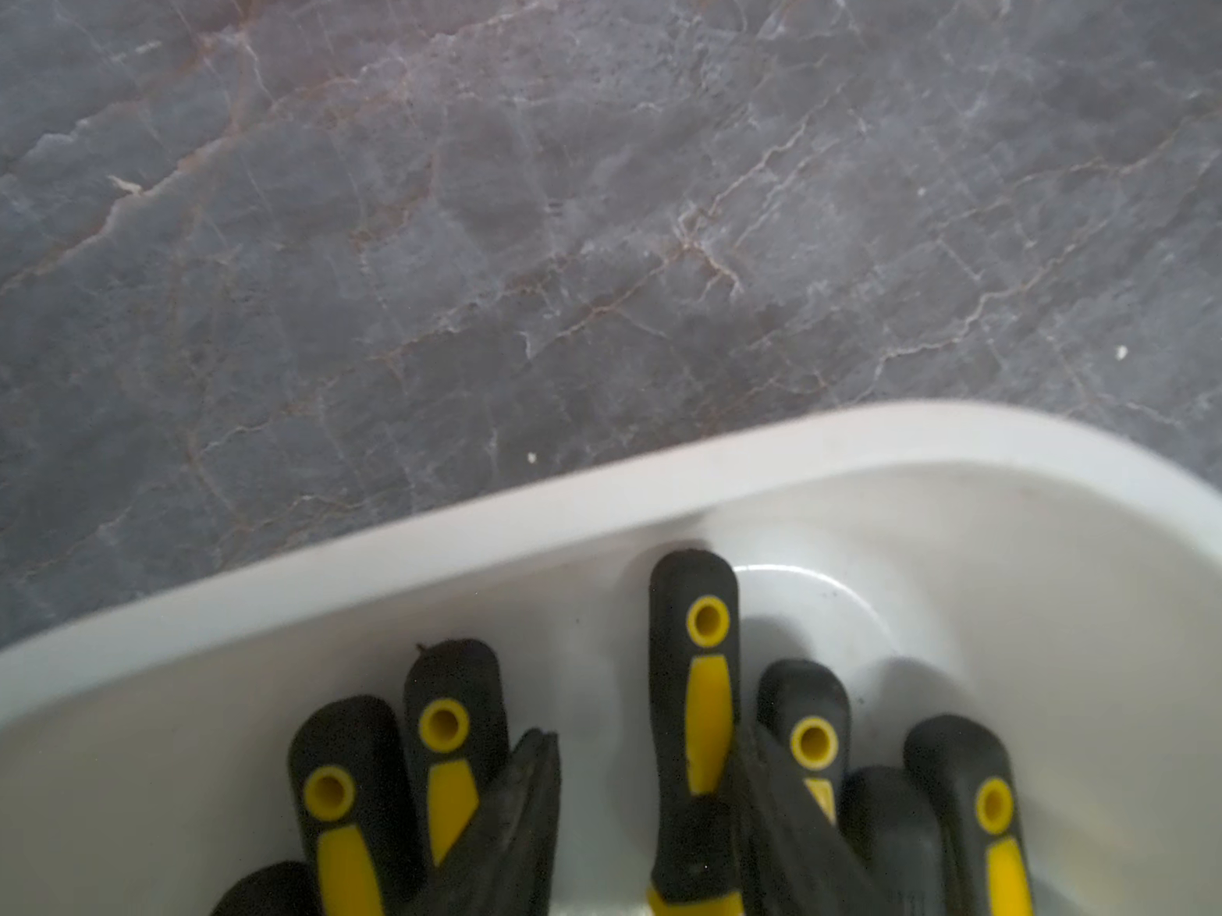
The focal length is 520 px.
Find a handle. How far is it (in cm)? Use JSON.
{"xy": [691, 586], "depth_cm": 9.4}
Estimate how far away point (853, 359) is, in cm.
11.8
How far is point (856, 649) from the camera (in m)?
0.108
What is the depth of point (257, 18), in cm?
12.2
